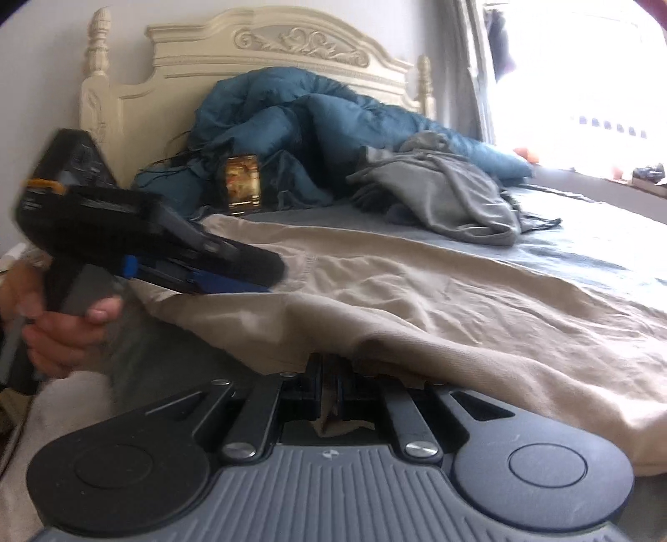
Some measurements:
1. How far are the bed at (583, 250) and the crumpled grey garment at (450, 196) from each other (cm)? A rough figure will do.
~26 cm
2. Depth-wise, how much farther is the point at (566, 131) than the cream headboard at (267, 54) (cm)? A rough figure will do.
~75 cm
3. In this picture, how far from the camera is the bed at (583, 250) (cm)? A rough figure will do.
~37 cm
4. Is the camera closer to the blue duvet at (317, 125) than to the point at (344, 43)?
Yes
